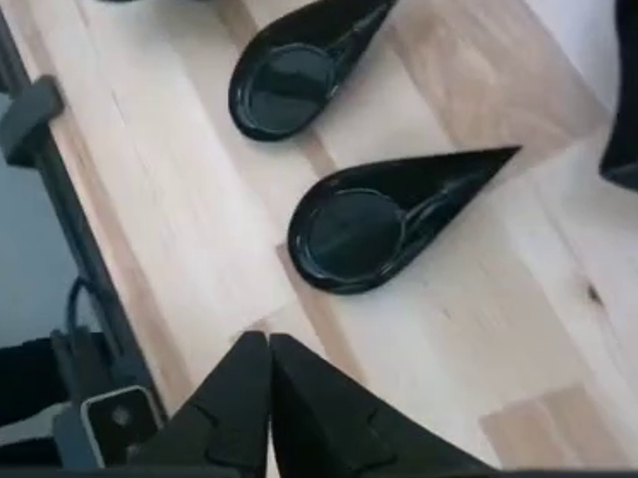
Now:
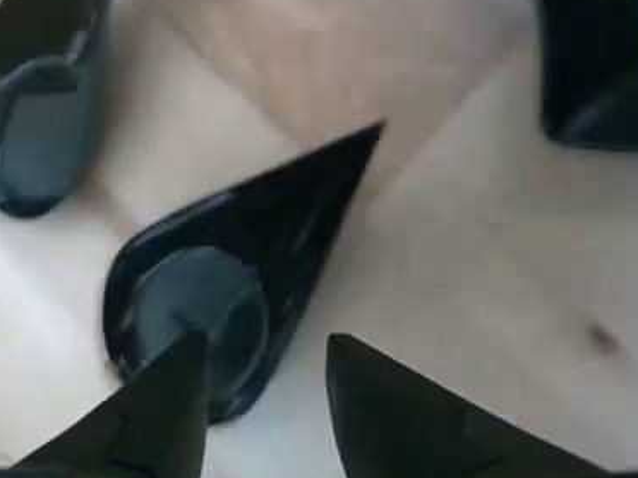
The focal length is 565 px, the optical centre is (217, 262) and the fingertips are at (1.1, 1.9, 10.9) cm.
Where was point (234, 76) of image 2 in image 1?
[429, 95]
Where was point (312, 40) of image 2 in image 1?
[486, 89]
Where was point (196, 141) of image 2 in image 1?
[389, 126]
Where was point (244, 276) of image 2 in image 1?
[395, 214]
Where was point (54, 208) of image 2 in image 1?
[278, 140]
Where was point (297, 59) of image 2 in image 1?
[473, 97]
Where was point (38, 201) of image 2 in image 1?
[267, 133]
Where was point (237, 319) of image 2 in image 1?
[381, 238]
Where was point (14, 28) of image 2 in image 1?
[295, 25]
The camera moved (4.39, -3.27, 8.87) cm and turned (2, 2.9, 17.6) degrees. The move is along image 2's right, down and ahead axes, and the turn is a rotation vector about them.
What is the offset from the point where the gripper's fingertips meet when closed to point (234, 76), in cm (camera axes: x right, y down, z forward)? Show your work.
In image 1: (429, 95)
Lens distortion: small
Corrected for the turn = (429, 95) rotated by (-2, -2.9, -17.6) degrees = (340, 68)
Disparity in x = 340 - 234 = 106 px
Pixels from centre = 340 - 217 = 123 px
Depth = (focal length * move right - pixels from centre * move ahead) / disparity = (565 * 4.39 - 123 * 8.87) / 106 = (2480.35 - 1091.01) / 106 = 1389.34 / 106 = 13.1 cm
Right of the camera = (x - centre x) * depth / focal length = (234 - 217) * 13.1 / 565 = 0.4 cm
Down from the camera = (y - centre y) * depth / focal length = (76 - 262) * 13.1 / 565 = -4.3 cm
Offset = (right, down, depth) - fingertips = (0.4, -4.3, 13.1) - (1.1, 1.9, 10.9) = (-0.7, -6.2, 2.2) cm
If I closed now, would that point be between the fingertips? no
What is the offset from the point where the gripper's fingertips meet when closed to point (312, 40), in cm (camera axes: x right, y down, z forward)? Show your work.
In image 1: (486, 89)
Lens distortion: small
Corrected for the turn = (486, 89) rotated by (-2, -2.9, -17.6) degrees = (390, 47)
Disparity in x = 390 - 312 = 78 px
Pixels from centre = 390 - 217 = 173 px
Depth = (focal length * move right - pixels from centre * move ahead) / disparity = (565 * 4.39 - 173 * 8.87) / 78 = (2480.35 - 1534.51) / 78 = 945.84 / 78 = 12.1 cm
Right of the camera = (x - centre x) * depth / focal length = (312 - 217) * 12.1 / 565 = 2.0 cm
Down from the camera = (y - centre y) * depth / focal length = (40 - 262) * 12.1 / 565 = -4.8 cm
Offset = (right, down, depth) - fingertips = (2.0, -4.8, 12.1) - (1.1, 1.9, 10.9) = (0.9, -6.7, 1.2) cm
If I closed now, would that point be between the fingertips? no
